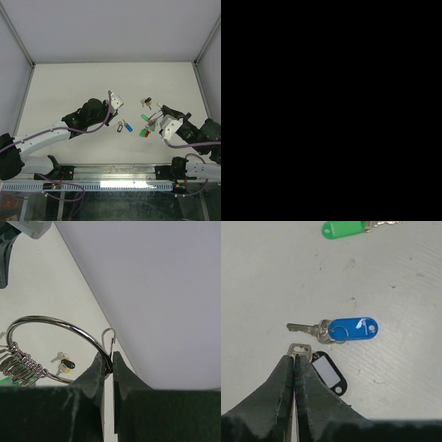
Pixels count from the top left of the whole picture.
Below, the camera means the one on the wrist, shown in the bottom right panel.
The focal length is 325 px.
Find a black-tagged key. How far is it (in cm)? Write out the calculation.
Position in the image: (330, 374)
Edge pixels: (315, 352), (342, 394)
Size in the image = √((342 - 315)² + (394 - 352)²) = 50 px
Real size ≈ 4.8 cm
Distance = focal length · real size / size in the image = 325 · 4.8 / 50 = 31.2 cm
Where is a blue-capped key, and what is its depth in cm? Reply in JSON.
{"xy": [353, 329], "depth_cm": 32.0}
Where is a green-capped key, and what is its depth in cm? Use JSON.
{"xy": [346, 226], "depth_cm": 35.1}
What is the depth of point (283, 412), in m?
0.083
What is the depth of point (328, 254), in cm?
34.9
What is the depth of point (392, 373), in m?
0.309
